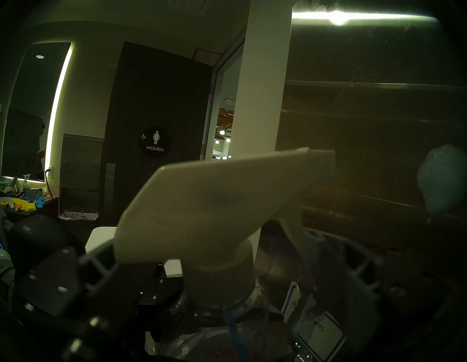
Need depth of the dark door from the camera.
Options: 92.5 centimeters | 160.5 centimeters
160.5 centimeters
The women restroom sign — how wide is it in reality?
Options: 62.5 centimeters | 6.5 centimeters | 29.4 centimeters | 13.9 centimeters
29.4 centimeters
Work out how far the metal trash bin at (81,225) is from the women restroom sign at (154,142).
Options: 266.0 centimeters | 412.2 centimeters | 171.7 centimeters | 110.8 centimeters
110.8 centimeters
